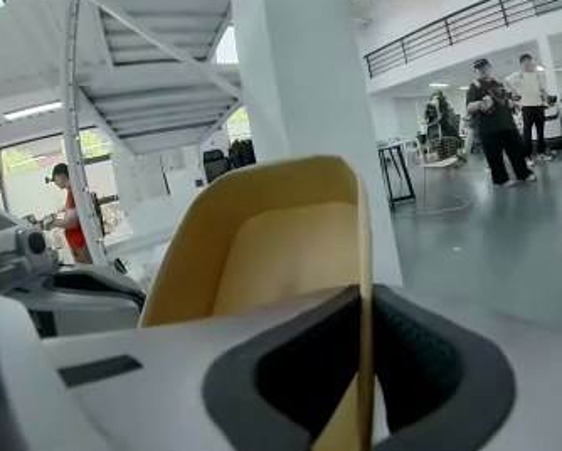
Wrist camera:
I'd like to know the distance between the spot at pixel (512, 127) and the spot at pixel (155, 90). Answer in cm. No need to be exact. 316
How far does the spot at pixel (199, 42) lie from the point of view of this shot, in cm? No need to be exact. 119
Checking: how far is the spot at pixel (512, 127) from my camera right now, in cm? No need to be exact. 186
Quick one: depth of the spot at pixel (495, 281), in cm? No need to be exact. 111
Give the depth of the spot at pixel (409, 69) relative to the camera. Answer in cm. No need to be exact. 444
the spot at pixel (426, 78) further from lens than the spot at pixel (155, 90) Yes
